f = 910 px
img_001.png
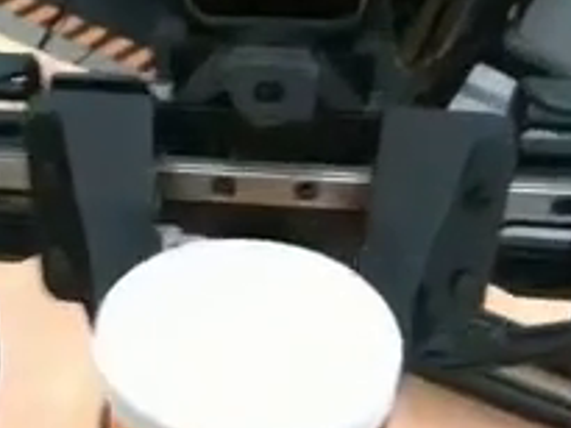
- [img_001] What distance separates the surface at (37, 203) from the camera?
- about 8.2 in
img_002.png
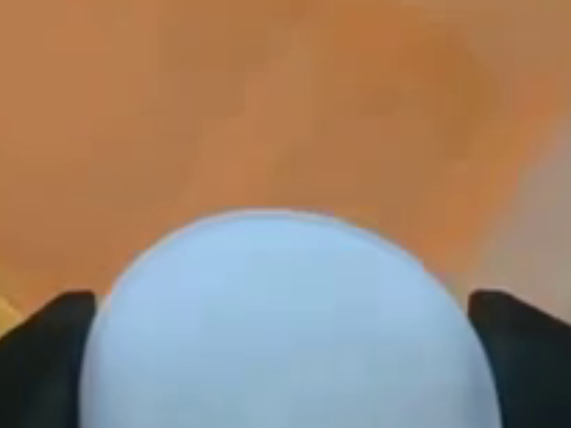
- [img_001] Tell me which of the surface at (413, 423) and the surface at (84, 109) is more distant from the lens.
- the surface at (413, 423)
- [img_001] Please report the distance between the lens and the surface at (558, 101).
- about 8.0 in
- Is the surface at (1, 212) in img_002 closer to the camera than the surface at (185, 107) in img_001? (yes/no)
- no
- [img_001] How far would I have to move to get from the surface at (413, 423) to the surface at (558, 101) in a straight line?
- about 18.9 in
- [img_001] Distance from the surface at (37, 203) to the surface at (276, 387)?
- about 4.2 in
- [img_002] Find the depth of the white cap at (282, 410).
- about 3.6 in
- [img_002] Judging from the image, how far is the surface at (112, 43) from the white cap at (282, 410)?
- about 10.0 in
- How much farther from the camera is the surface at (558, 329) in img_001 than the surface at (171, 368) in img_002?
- 21.6 in
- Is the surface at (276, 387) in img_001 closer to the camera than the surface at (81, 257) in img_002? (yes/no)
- yes
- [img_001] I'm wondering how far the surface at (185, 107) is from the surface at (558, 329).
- about 19.2 in
